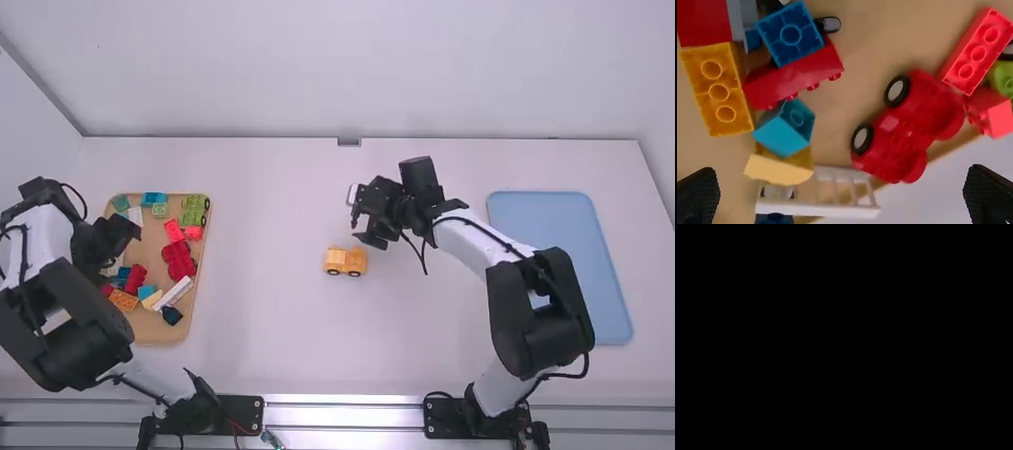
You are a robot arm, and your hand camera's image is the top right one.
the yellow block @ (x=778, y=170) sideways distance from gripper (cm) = left: 4.8
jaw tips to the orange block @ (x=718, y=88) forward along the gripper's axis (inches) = 3.6
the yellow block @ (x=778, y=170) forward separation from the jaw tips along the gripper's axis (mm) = 75
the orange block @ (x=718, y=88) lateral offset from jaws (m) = left: 0.087
